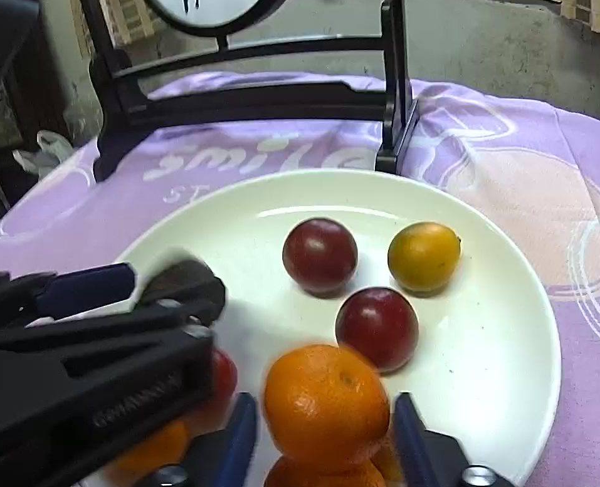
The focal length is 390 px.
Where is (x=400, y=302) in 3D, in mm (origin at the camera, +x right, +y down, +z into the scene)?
(44, 25, 165)

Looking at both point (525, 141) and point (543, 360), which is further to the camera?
point (525, 141)

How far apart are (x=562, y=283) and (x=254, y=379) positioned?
191 millimetres

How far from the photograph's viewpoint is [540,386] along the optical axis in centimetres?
13.1

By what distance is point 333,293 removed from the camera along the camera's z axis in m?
0.22

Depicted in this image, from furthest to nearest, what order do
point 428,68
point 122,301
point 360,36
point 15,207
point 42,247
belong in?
point 428,68
point 15,207
point 42,247
point 360,36
point 122,301

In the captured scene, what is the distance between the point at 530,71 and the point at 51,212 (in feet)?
3.23

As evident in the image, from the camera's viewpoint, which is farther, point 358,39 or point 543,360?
point 358,39

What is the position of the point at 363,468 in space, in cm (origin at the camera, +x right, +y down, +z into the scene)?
(2.1, 7.6, 11.4)

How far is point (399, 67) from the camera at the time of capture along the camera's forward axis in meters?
0.30

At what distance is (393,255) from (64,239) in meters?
0.31

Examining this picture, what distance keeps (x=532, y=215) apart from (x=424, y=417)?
17.5 centimetres

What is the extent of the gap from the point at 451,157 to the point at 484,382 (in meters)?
0.22

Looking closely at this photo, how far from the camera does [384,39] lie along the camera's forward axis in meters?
0.28

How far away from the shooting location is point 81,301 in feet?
0.50

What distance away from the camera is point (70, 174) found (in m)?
0.44

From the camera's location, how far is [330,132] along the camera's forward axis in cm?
37.8

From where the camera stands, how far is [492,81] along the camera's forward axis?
31.85 inches

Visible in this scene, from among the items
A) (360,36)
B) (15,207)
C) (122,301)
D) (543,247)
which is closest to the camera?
(122,301)

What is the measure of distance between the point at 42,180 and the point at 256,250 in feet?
1.28

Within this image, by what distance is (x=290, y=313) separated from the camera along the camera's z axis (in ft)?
0.71

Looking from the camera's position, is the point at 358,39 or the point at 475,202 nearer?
the point at 475,202

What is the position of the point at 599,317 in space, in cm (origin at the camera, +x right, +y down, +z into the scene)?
(17.4, 3.6, 17.2)
